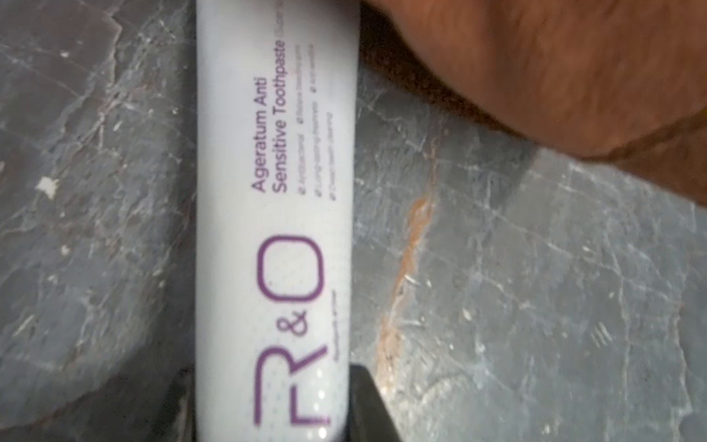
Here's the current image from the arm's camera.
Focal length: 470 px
Looking through the camera, the toothpaste tube at (271, 168) is about 8.6 centimeters away.
The Euclidean distance from the toothpaste tube at (271, 168) to point (33, 239) measures 5.4 centimeters.
Point (62, 107) lies at a distance from point (662, 139) of about 11.9 centimeters.
The camera sees point (62, 107) at a depth of 9.7 centimeters.
